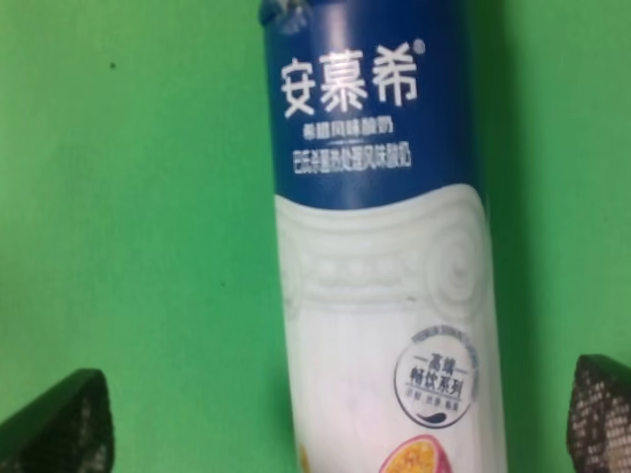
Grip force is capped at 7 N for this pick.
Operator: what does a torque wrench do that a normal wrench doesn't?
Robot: It lets you tighten a fastener to a specific set torque.
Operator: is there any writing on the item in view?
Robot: Yes, there are Chinese characters printed on it.
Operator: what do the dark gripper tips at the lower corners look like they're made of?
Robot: They look like black rubber or a similar soft, textured material.
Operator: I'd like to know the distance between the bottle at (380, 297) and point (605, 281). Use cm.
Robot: It's about 7.7 centimeters.
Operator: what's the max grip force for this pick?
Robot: The grip force is capped at 7 N.
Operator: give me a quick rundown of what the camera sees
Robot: A blue and white bottle with Chinese text and a fruit picture near the bottom edge lies on a plain green surface. Dark gripper tips show at the lower left and lower right corners.
